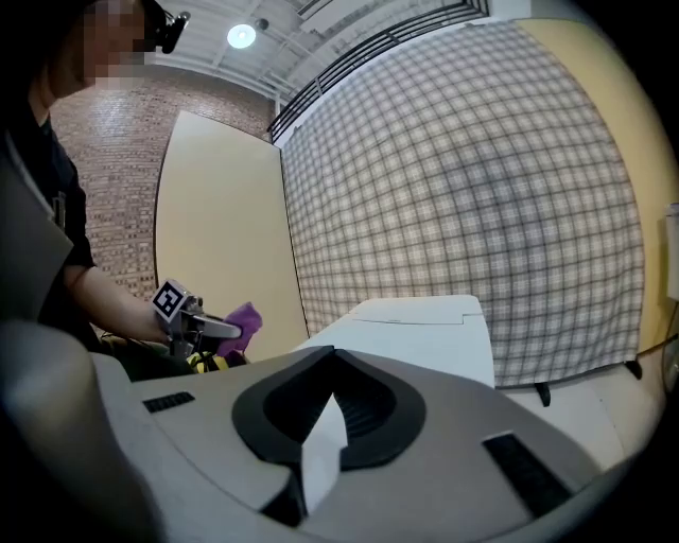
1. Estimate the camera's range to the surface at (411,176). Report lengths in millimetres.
Close to 569mm.
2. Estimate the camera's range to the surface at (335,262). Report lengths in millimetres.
Close to 891mm.
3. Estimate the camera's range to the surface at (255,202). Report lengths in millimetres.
Close to 980mm.
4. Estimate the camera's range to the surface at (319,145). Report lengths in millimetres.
Close to 865mm.
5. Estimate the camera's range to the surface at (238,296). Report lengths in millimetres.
Close to 837mm.
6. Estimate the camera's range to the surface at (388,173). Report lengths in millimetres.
Close to 626mm.
